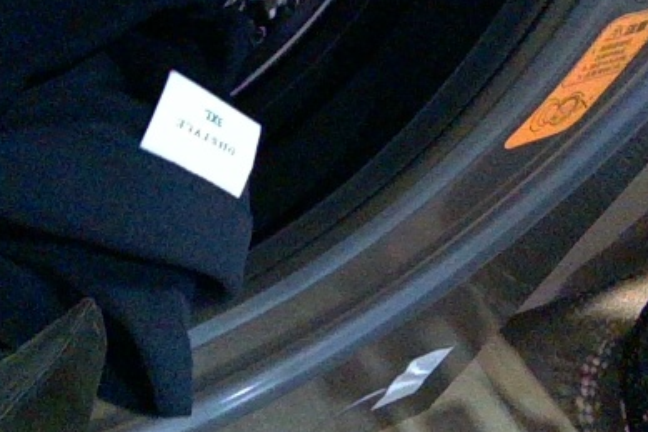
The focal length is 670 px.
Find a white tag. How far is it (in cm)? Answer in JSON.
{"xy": [197, 132], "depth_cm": 21.2}
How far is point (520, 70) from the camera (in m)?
0.229
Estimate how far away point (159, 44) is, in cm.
29.1
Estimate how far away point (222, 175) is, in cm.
21.5
